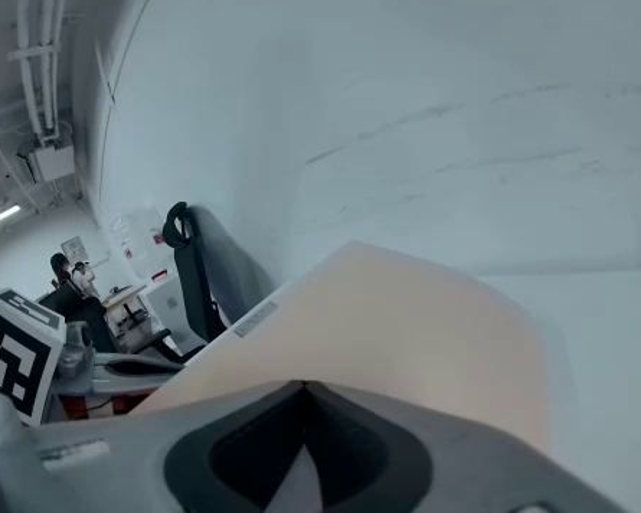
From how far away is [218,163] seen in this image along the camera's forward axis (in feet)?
2.167

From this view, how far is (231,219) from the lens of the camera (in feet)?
2.466

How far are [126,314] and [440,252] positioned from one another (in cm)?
517.5

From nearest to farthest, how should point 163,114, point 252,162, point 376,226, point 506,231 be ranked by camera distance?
point 506,231 → point 376,226 → point 252,162 → point 163,114

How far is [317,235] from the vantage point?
0.581m

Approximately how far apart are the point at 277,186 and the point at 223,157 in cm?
23.6

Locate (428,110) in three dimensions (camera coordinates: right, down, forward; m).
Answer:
(0.195, -0.262, 0.332)

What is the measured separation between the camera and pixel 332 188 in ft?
1.645

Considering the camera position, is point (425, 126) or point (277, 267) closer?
point (425, 126)

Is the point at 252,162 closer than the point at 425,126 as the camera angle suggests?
No

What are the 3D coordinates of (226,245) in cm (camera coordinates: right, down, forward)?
(-38.0, -4.7, 83.6)

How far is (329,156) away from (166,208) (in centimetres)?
102.1

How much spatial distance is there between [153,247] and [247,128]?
1013mm

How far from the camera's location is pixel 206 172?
0.710 meters

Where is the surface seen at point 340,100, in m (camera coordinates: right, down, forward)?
(0.045, -0.325, 0.401)

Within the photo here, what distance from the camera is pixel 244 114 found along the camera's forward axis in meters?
0.528

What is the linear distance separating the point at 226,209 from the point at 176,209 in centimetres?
22.4

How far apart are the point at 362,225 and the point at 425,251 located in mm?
152

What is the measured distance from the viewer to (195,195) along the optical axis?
0.813 m

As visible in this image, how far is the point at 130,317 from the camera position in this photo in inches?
127.33

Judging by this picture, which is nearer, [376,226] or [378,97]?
[378,97]

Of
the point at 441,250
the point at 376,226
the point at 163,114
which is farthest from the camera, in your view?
the point at 163,114

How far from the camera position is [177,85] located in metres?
0.596
